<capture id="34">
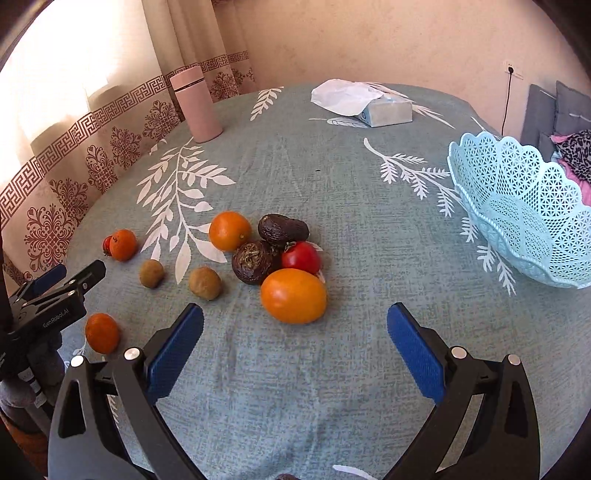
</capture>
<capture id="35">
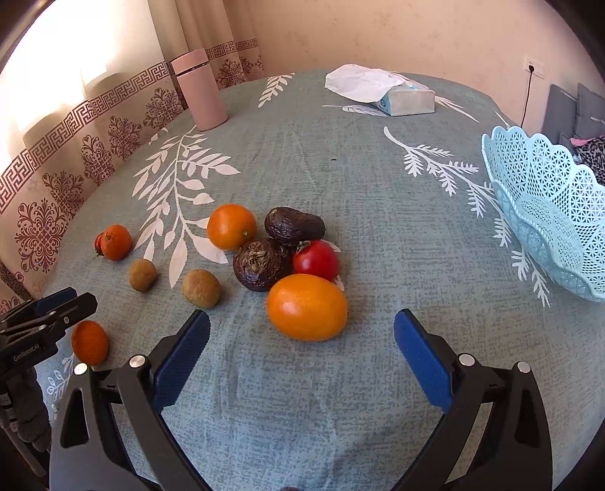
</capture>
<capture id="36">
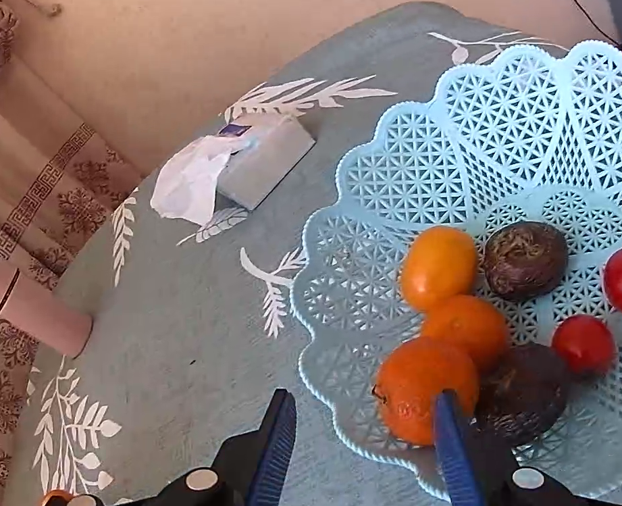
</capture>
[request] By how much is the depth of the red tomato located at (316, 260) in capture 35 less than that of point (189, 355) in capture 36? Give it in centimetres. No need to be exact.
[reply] 18 centimeters
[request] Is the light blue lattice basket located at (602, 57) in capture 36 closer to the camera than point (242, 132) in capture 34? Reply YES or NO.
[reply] YES
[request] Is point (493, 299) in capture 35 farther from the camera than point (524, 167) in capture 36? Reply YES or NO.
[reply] NO
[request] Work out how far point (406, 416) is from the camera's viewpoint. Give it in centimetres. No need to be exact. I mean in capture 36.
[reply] approx. 13 centimeters
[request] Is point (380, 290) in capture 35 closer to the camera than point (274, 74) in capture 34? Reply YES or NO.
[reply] YES
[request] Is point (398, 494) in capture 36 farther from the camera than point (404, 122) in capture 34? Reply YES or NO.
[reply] NO
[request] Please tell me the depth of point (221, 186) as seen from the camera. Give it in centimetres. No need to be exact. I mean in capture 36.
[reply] approx. 36 centimeters
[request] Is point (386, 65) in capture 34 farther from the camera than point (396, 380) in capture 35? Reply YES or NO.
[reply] YES
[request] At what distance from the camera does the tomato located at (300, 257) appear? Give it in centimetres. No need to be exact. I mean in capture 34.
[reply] approx. 16 centimeters
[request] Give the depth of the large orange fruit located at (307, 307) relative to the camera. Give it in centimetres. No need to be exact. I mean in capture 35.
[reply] approx. 11 centimeters
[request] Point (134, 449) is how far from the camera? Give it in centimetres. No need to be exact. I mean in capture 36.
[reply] approx. 29 centimeters
